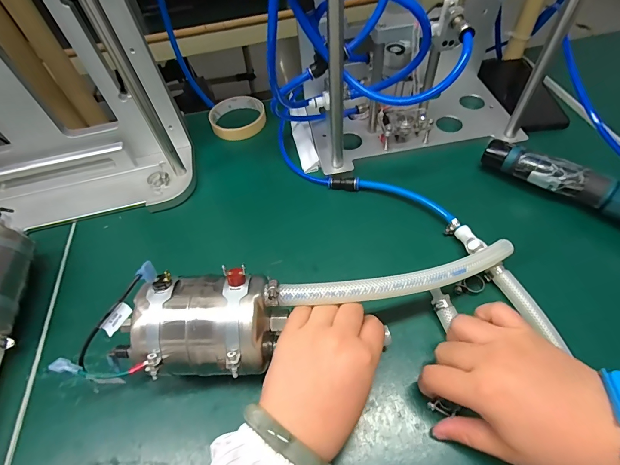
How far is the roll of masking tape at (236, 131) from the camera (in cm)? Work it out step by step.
Opposite edges: (208, 118), (266, 118)
Real span ~ 8.9 cm
Span in pixels = 266 - 208 = 58 px
Focal length ~ 340 px
Depth = focal length * real span / span in pixels = 340 * 8.9 / 58 = 52.2 cm
